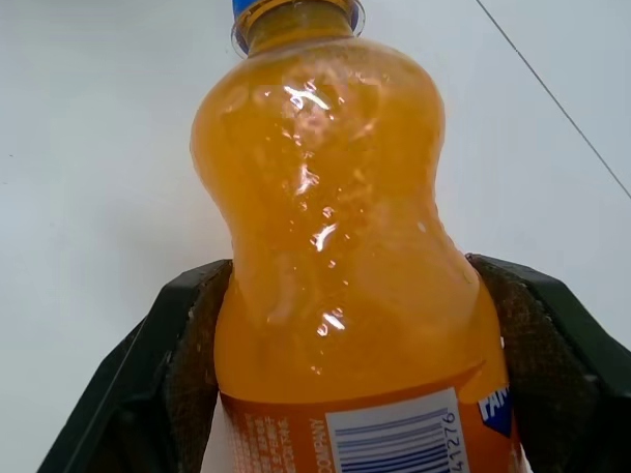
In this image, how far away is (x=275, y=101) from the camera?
0.238ft

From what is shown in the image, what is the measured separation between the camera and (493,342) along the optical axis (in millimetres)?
72

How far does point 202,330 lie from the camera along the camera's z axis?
0.073 meters

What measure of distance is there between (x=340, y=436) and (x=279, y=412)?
10mm

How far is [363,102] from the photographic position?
7.3cm

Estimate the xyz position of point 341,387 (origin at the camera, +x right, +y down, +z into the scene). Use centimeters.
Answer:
(0.4, 2.3, 6.3)

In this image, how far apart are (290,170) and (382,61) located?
0.089ft

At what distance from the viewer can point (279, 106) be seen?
0.072 m

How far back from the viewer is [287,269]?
0.071 meters

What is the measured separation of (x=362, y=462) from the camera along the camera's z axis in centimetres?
6.0

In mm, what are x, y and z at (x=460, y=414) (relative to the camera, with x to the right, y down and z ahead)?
(22, 28, 63)

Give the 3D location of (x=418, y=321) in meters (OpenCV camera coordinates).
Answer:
(0.017, 0.014, 0.067)

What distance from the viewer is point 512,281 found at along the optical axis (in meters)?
0.076

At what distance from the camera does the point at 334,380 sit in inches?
2.51

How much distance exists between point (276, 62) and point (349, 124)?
1.8 cm

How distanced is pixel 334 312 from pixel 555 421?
0.039 meters

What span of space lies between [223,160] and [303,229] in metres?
0.021
